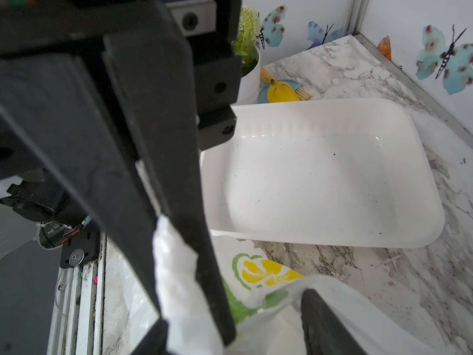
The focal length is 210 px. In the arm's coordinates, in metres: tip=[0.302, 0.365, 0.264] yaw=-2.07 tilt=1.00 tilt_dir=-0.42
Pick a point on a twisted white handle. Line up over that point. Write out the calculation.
Twisted white handle: at (180, 290)
Going straight down, the gripper lands at: (263, 311)
Gap right in the image ≈ -0.011 m
Gap up in the image ≈ 0.002 m
Image right, in the arm's axes = (cos(yaw), sin(yaw)) = (cos(-2.07), sin(-2.07)) = (-0.479, -0.878)
Image up, in the arm's axes = (-sin(yaw), cos(yaw)) = (0.878, -0.479)
Move = gap right × image right + gap up × image up = -0.011 × (-0.479, -0.878) + 0.002 × (0.878, -0.479) = (0.007, 0.009) m
New position = tip + move = (0.302, 0.365) + (0.007, 0.009) = (0.309, 0.374) m
Distance to move = √(0.007² + 0.009²) = 0.011 m
Already lined up (within 0.02 m)? 0.011 < 0.02, so yes
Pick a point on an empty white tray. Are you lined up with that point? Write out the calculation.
Empty white tray: at (327, 180)
Going straight down, the gripper lands at: (263, 311)
Gap right in the image ≈ 0.129 m
Gap up in the image ≈ 0.199 m
Image right, in the arm's axes = (cos(yaw), sin(yaw)) = (cos(-2.07), sin(-2.07)) = (-0.479, -0.878)
Image up, in the arm's axes = (-sin(yaw), cos(yaw)) = (0.878, -0.479)
Move = gap right × image right + gap up × image up = 0.129 × (-0.479, -0.878) + 0.199 × (0.878, -0.479) = (0.113, -0.209) m
New position = tip + move = (0.302, 0.365) + (0.113, -0.209) = (0.415, 0.156) m
Distance to move = √(0.113² + (-0.209)²) = 0.238 m
Lined up (within 0.02 m)? 0.238 ≥ 0.02, so no
